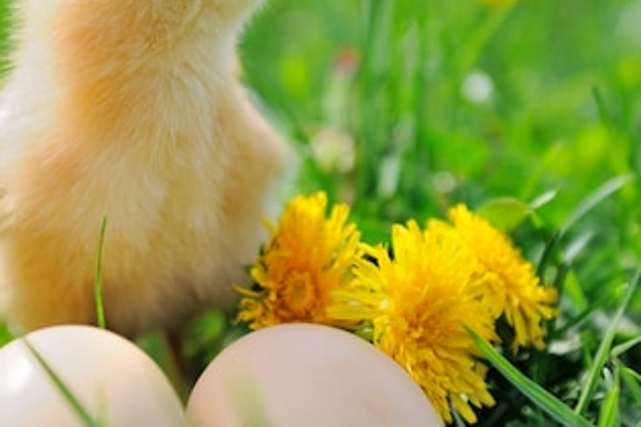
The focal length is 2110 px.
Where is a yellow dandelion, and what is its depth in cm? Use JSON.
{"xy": [426, 316], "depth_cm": 37.3}
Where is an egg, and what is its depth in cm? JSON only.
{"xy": [326, 423], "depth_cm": 33.8}
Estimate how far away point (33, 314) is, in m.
0.388
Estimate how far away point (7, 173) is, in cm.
38.2
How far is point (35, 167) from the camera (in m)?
0.378
